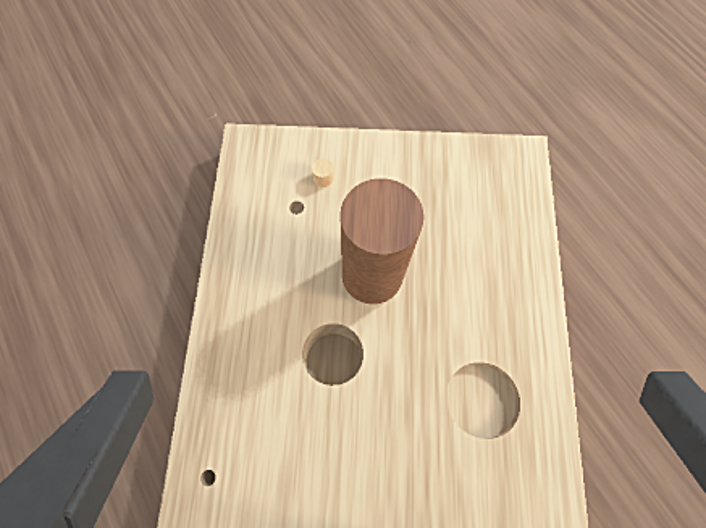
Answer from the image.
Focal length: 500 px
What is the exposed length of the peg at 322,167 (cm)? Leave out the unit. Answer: 0.9
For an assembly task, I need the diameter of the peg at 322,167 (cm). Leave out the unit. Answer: 0.9
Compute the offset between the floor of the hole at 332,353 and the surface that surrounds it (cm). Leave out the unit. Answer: 2.1
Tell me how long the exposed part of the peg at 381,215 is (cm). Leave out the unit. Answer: 5.6
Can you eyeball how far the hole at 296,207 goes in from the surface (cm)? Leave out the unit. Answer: 0.6
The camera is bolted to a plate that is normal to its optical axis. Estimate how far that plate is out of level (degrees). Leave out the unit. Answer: 19
